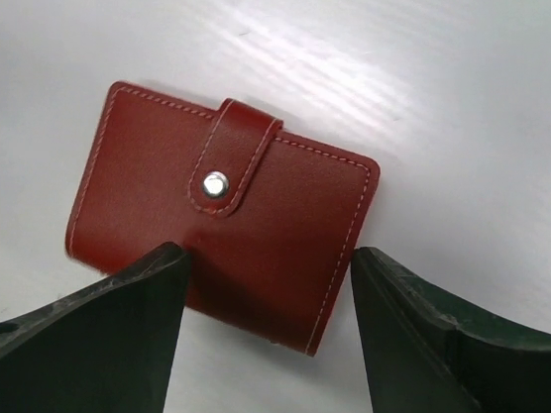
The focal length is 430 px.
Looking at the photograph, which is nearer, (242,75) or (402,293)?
(402,293)

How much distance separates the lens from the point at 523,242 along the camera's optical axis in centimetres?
15.5

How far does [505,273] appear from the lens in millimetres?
157

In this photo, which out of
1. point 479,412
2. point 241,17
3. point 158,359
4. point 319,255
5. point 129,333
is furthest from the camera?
point 241,17

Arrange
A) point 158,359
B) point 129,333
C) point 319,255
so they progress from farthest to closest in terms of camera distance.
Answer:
point 319,255, point 158,359, point 129,333

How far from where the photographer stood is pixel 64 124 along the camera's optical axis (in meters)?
0.178

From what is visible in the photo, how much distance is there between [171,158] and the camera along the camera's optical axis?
0.486ft

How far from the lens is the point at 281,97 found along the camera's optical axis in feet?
0.537

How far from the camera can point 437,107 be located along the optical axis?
0.156 m

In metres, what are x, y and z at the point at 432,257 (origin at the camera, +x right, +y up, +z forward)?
(0.059, -0.019, 0.161)

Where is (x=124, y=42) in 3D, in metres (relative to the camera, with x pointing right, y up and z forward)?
(-0.061, 0.066, 0.171)

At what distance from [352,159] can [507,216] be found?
0.211 feet

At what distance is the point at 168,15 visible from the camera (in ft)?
0.548

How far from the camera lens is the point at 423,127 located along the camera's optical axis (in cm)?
15.7

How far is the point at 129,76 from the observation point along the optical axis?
0.563 ft

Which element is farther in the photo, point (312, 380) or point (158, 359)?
point (312, 380)

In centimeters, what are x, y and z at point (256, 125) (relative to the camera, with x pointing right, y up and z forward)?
(-0.7, 2.7, 14.4)

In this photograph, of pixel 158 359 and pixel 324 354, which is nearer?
pixel 158 359

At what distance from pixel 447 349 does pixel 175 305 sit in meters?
0.088

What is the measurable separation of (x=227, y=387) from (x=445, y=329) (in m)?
0.126

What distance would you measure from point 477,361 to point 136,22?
0.168 meters

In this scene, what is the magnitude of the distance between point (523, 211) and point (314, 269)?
80mm

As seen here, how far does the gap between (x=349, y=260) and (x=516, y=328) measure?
0.069 meters
